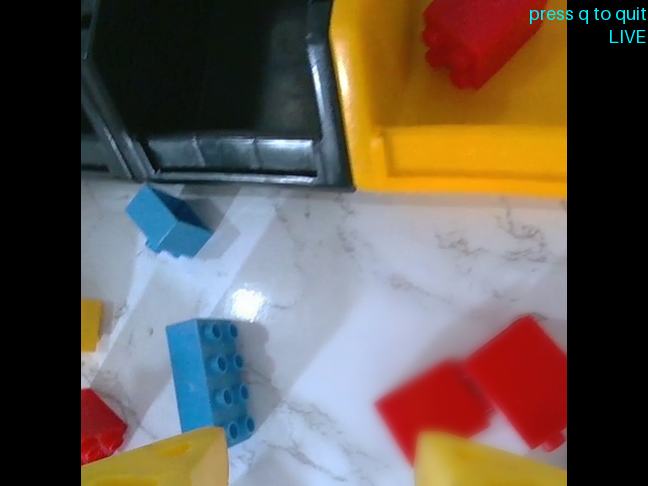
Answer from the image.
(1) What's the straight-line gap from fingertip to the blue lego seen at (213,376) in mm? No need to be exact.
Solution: Distance is 133 millimetres.
